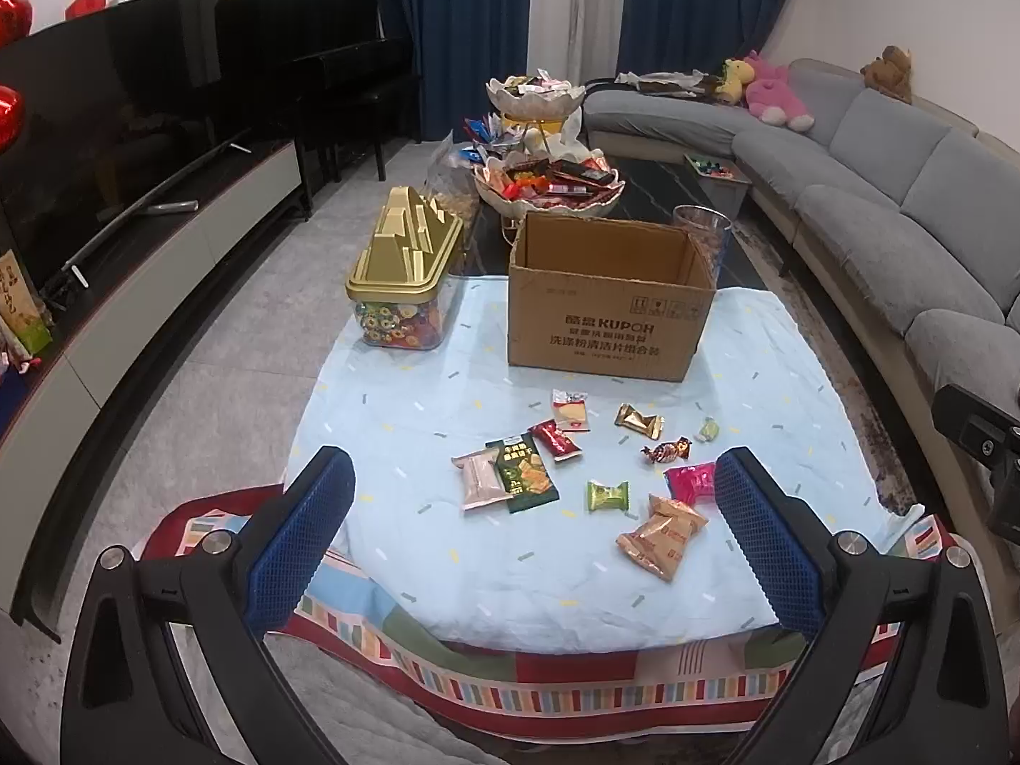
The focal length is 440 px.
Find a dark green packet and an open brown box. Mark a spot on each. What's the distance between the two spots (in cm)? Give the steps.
Dark green packet: at (523, 474), depth ≈ 43.9 cm
Open brown box: at (604, 298), depth ≈ 48.3 cm
Gap across the image ≈ 20.5 cm
Depth gap = 48.3 − 43.9 = 4.4 cm
Straight-line distance = √(gap across the image² + depth gap²) = √(20.5² + 4.4²) = 21.0 cm
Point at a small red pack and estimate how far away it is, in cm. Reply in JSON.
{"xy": [556, 438], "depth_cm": 46.8}
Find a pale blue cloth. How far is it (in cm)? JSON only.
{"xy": [411, 412], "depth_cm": 50.5}
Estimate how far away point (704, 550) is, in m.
0.378
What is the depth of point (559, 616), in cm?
32.9
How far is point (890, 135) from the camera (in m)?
1.392
